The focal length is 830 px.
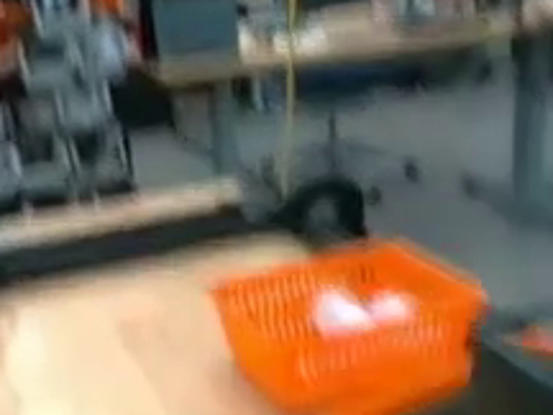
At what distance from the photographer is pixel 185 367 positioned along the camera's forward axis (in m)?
0.587

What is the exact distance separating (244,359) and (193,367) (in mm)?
45

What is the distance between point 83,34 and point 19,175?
18.07 inches

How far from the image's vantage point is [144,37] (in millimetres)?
2473

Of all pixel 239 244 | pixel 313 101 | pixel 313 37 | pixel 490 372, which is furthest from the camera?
pixel 313 101

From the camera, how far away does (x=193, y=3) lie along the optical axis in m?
2.419

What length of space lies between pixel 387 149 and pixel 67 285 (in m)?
3.613

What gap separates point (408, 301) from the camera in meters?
0.599

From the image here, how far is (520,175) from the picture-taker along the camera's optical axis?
11.303ft

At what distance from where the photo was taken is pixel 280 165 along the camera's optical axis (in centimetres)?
353.9

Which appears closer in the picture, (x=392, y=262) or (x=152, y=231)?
(x=392, y=262)

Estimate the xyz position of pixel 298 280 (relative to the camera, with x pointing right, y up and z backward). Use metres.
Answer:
(0.013, -0.053, -0.616)

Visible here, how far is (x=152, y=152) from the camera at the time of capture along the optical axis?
365.0 cm

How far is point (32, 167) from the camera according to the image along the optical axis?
2.441 meters

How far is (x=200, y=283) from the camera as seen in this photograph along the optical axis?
72.9 cm

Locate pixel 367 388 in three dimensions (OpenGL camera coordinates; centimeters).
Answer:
(5.6, -11.6, -54.9)

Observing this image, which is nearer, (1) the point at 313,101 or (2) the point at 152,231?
(2) the point at 152,231

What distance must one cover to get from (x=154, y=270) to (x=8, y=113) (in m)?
1.793

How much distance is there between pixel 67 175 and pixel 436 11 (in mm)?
1488

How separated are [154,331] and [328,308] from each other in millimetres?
141

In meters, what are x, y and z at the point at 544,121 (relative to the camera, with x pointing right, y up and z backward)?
(0.989, 0.322, -3.405)

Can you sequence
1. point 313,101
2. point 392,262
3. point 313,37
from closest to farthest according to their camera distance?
1. point 392,262
2. point 313,37
3. point 313,101

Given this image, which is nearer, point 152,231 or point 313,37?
point 152,231
